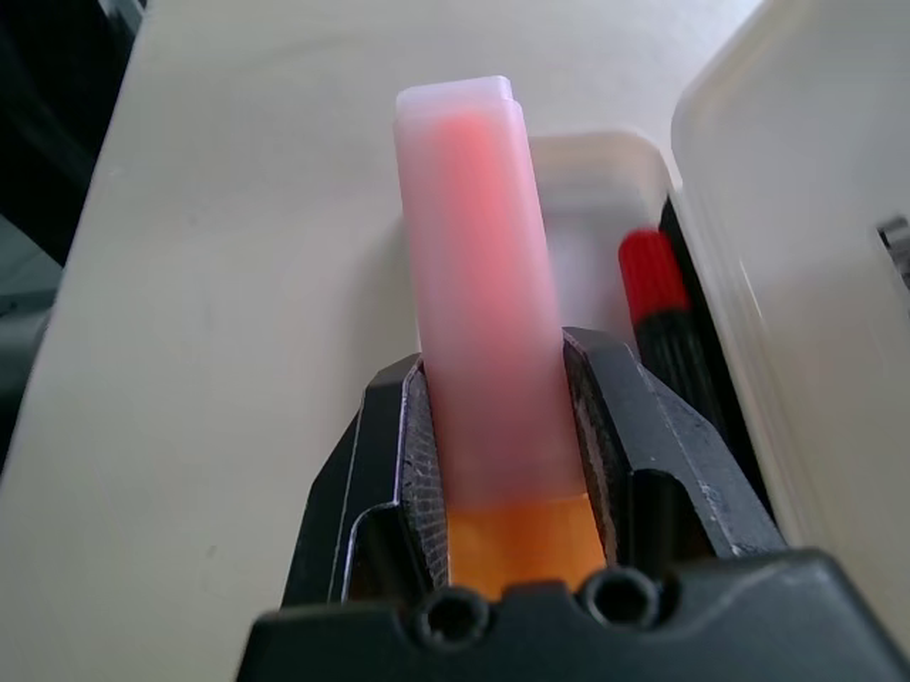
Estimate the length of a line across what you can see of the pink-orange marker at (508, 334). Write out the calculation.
Actual size ≈ 2.3 cm
Endpoints: (422, 346), (559, 328)
Size in pixels = √((559 - 422)² + (346 - 328)²) = 138 px
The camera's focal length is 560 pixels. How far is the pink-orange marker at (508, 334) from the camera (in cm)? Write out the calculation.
Distance = focal length × actual size / size in pixels = 560 × 2.3 / 138 = 9.3 cm
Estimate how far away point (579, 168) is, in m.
0.210
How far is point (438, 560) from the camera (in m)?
0.076
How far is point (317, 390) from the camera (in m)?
0.171
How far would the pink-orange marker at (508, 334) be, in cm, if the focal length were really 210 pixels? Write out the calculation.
Distance = focal length × actual size / size in pixels = 210 × 2.3 / 138 = 3.5 cm
